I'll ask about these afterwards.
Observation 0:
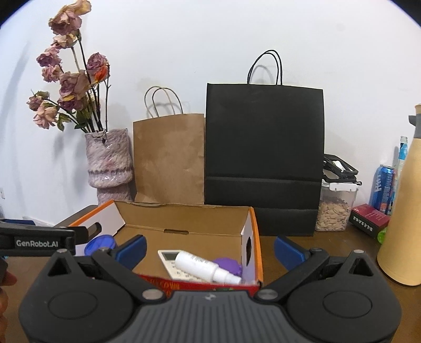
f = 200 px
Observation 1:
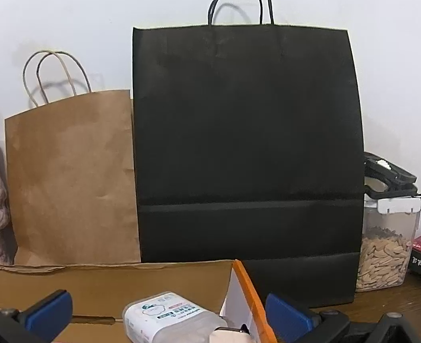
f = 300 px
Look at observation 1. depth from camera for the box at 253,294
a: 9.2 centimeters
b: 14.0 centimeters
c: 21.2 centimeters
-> c
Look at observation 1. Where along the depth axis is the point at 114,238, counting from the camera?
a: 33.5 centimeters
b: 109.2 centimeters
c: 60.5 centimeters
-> a
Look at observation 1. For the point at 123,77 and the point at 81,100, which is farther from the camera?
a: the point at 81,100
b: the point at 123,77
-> b
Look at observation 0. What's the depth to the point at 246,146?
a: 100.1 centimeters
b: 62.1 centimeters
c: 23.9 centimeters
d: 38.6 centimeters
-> d
